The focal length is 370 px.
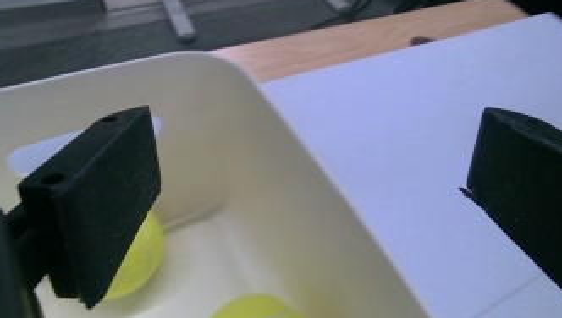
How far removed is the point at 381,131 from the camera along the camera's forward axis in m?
0.387

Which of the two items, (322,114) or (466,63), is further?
(466,63)

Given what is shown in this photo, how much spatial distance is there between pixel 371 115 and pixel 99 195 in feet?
1.176

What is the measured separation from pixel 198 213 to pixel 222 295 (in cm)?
6.9

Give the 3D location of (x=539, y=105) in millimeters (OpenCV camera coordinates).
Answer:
(322, -66, 446)

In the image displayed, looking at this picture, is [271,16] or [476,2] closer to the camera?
[476,2]

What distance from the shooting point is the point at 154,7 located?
168.1cm

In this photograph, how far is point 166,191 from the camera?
276mm

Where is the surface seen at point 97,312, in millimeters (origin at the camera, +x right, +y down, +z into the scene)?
(-125, 105, 253)

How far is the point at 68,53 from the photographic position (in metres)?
1.420

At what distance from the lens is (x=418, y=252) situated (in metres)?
0.303

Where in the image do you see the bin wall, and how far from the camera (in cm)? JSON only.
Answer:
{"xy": [305, 175], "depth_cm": 17.8}

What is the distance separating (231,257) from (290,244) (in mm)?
76

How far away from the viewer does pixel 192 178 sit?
0.910ft

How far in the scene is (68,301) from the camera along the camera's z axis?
0.255m

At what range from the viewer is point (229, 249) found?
0.945 feet

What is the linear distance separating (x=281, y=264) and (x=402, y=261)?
0.354 ft

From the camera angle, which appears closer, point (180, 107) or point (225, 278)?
point (180, 107)
